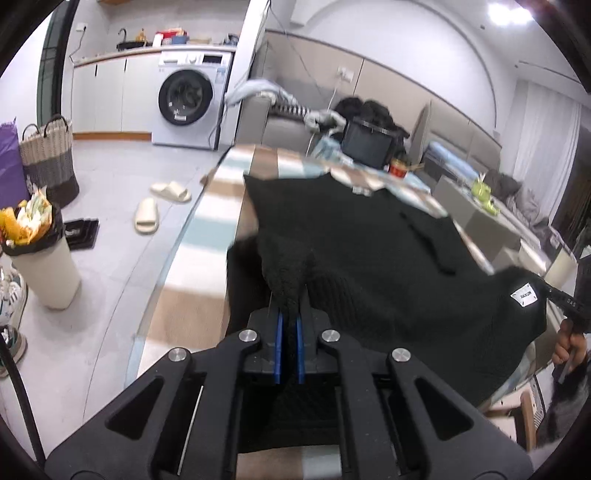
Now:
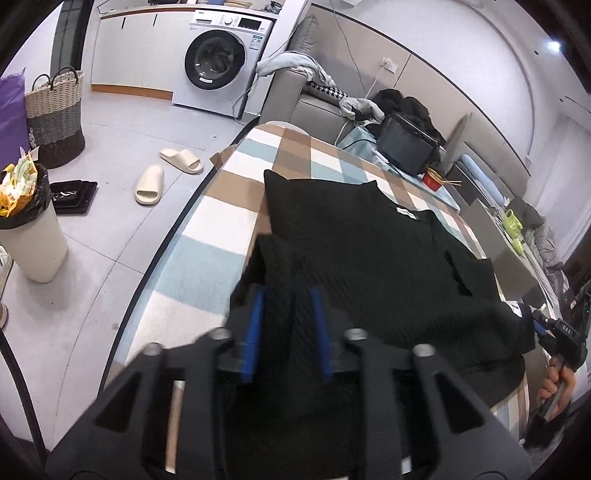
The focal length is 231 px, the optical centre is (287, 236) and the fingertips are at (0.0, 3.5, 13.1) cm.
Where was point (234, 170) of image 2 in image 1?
[221, 176]
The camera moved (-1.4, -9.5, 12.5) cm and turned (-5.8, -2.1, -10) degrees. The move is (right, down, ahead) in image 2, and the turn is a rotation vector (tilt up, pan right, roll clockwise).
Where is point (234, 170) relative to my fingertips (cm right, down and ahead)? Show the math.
Same point in image 1: (221, 176)
Lens distortion: small
With the camera's turn undone = (221, 176) rotated by (5.8, 2.1, 10) degrees = (242, 141)
Shift in y = 141 − 170 = -29 px
Pixels from centre = 141 − 236 = -95 px
Depth = (focal length × move down − pixels from centre × move ahead) / shift = (231 × (-9.5) − (-95) × 12.5) / (-29) = (-2194.5 − (-1187.5)) / (-29) = -1007 / (-29) = 34.7 cm
Right of the camera ≈ -8.3 cm
Down from the camera ≈ -10.4 cm
From the fingertips = (right, down, depth) − fingertips = (-8.3, -10.4, 34.7) − (0.0, 3.5, 13.1) = (-8.3, -13.9, 21.6) cm
Between the fingers? no
